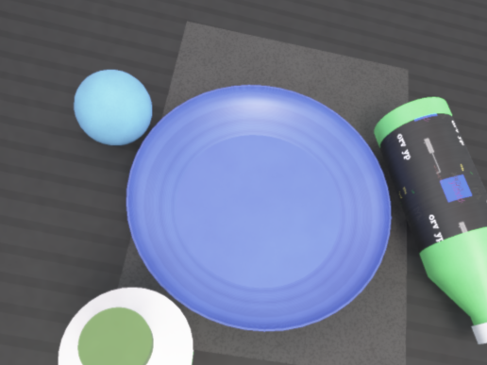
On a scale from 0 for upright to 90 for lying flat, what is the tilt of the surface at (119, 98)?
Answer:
65°.
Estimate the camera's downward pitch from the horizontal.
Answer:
64°.
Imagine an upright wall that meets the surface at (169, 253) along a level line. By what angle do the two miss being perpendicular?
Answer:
26°.
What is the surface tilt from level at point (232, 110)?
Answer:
29°.
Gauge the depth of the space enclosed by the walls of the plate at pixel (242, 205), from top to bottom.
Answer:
22mm.
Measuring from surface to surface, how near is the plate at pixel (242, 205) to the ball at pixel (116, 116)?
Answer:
5mm.
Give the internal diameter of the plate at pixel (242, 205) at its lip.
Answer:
199mm.
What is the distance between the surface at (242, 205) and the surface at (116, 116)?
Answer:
114mm.
